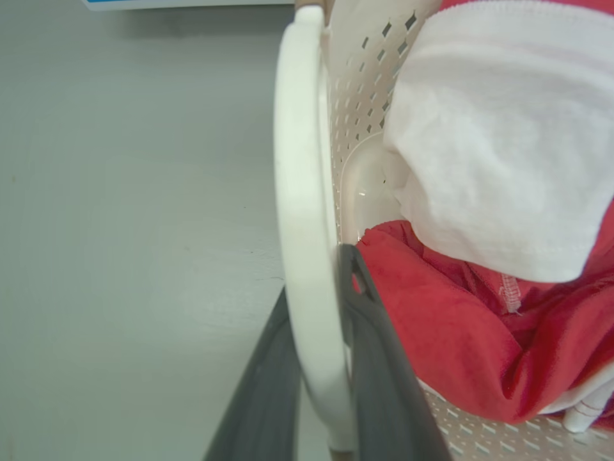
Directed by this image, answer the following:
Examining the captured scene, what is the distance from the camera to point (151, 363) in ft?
0.775

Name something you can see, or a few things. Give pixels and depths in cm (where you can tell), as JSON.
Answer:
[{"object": "red cloth", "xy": [472, 340], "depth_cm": 11.9}, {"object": "white handle", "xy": [299, 160]}]

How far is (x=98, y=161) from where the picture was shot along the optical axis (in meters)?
0.264

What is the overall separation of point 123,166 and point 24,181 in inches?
3.20

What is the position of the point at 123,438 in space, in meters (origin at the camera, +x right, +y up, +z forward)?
(-0.136, -0.154, 0.226)

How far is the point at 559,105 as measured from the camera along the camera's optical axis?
0.090 metres

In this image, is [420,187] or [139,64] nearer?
[420,187]

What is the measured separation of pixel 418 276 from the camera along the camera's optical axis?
149 millimetres

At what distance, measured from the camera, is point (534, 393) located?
118 mm

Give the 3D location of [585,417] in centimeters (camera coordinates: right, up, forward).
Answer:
(12.7, -8.5, 12.5)

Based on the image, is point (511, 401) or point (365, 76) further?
point (365, 76)

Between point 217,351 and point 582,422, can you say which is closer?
point 582,422

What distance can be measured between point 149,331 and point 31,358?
3.59 inches

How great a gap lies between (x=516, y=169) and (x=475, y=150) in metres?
0.015

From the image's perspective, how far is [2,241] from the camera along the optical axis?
252mm

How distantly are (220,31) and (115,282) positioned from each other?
0.228 m

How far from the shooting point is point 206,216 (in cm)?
25.9

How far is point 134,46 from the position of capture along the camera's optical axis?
0.280 metres
